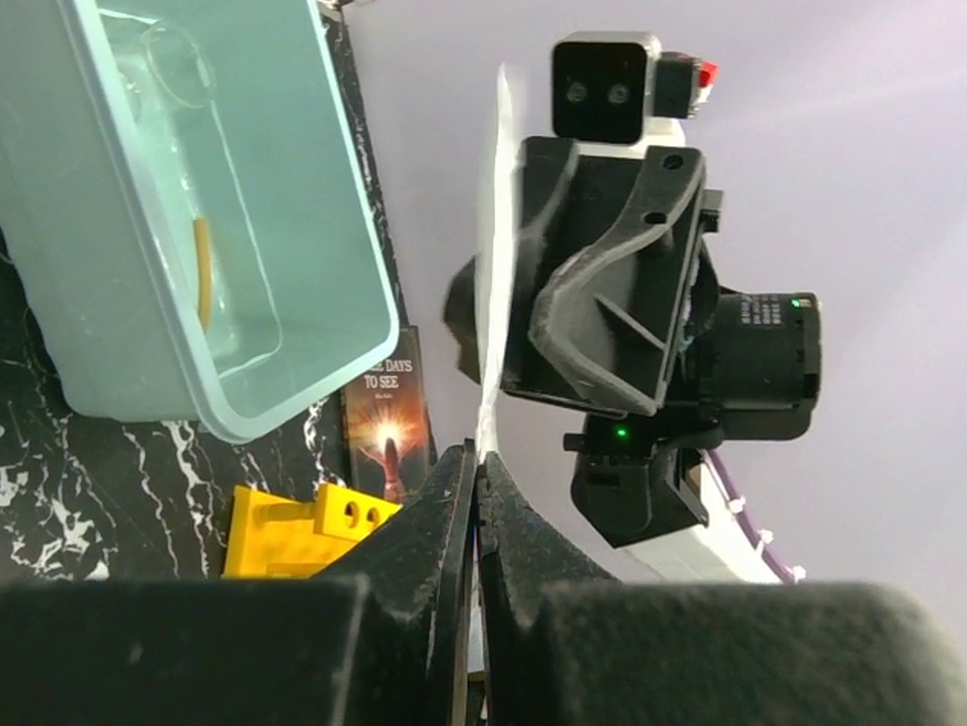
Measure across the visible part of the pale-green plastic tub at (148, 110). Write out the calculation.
Real span ≈ 23.1 cm
Edge pixels: (6, 242), (354, 148)
Span in the image = √((354 − 6)² + (242 − 148)²) = 360 px
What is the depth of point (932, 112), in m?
0.652
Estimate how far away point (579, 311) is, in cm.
19.3
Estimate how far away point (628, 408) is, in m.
0.221
